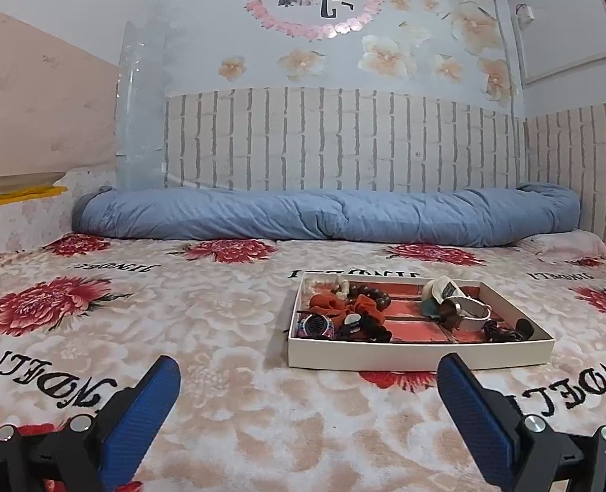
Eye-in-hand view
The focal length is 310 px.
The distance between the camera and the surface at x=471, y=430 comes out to 7 centimetres.
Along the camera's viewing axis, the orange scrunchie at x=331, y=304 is 41 centimetres out.
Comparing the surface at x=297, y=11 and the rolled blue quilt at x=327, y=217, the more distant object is the surface at x=297, y=11.
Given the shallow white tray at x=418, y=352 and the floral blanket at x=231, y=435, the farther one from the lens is the shallow white tray.
